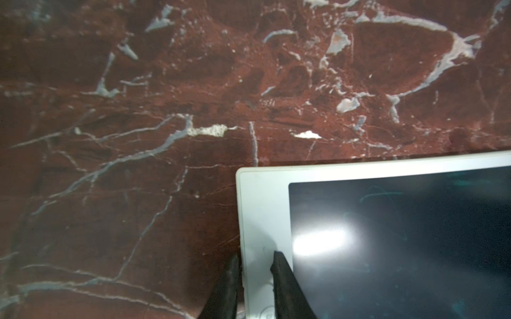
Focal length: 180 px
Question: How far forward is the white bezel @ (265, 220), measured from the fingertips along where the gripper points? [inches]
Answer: Estimated 0.3 inches.

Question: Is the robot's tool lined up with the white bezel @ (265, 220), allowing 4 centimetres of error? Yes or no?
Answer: yes

